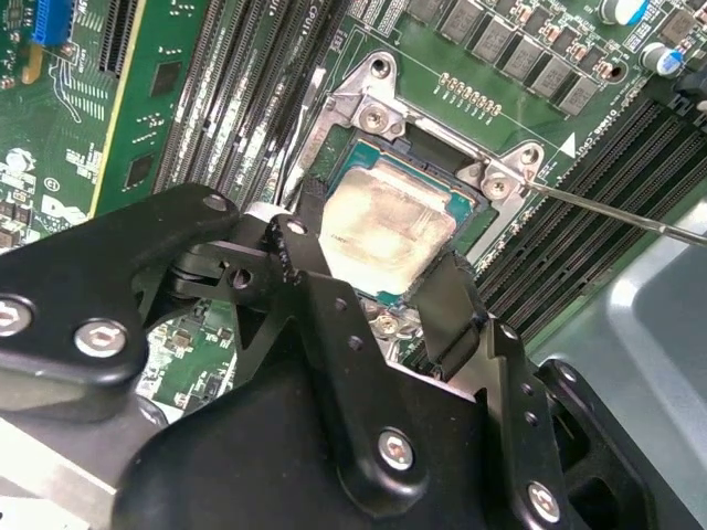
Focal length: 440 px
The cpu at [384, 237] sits 15.3 cm from the camera.
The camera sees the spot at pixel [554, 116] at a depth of 13.4 cm.
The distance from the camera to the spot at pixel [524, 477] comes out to 7.1 cm.
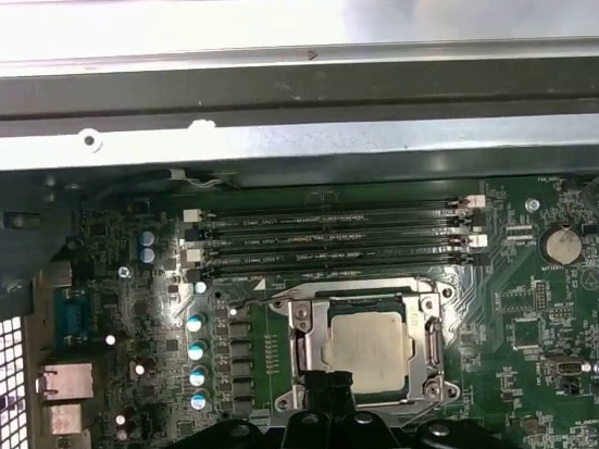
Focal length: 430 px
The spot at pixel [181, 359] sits 23.4 cm from the camera.
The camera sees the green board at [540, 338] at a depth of 24.3 cm.
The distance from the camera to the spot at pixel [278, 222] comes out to 23.5 cm.
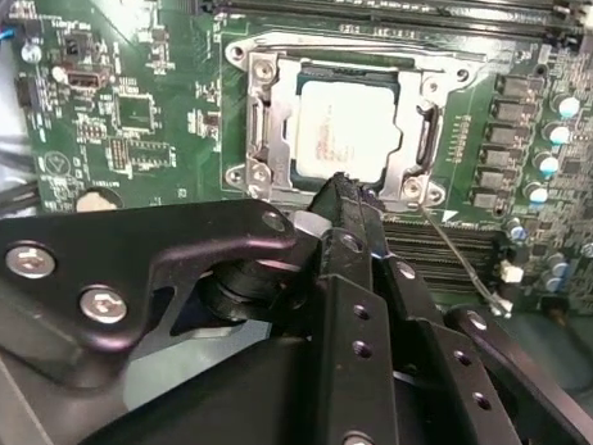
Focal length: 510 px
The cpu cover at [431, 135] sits 21.8 cm from the camera.
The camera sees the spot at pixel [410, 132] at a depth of 21.7 cm.
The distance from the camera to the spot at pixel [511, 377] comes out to 10.1 cm.
